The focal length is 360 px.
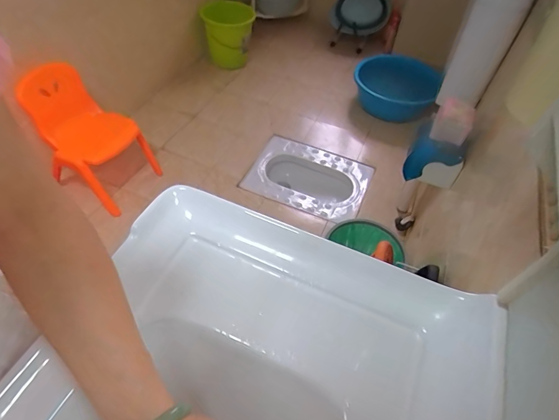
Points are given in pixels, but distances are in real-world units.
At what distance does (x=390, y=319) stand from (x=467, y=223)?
99.1cm

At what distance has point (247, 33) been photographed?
6.598ft

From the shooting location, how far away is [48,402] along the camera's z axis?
0.45m

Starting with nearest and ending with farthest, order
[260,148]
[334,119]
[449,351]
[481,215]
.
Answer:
[449,351] < [481,215] < [260,148] < [334,119]

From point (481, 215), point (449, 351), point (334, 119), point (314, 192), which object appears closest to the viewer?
point (449, 351)

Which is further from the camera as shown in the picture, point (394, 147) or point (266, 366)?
point (394, 147)

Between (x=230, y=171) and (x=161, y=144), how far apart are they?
0.37 m

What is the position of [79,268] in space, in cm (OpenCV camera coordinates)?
(-16.6, 4.9, 29.7)

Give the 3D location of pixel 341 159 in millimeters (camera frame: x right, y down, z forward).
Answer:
(310, -252, 1788)

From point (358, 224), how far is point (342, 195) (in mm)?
519

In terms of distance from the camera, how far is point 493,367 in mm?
402

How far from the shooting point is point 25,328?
462 mm

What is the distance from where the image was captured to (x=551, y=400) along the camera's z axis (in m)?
0.36

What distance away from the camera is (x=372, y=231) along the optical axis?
119.0cm

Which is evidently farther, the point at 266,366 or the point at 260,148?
the point at 260,148

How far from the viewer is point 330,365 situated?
45.8cm

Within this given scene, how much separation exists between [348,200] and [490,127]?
736 millimetres

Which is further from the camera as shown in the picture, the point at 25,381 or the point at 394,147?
the point at 394,147

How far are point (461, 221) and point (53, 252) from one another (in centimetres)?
131.8

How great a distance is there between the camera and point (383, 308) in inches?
17.89

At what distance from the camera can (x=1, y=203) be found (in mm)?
263

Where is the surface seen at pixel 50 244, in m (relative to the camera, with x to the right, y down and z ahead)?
(-0.185, 0.027, 0.287)

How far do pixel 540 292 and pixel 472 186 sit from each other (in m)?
0.63
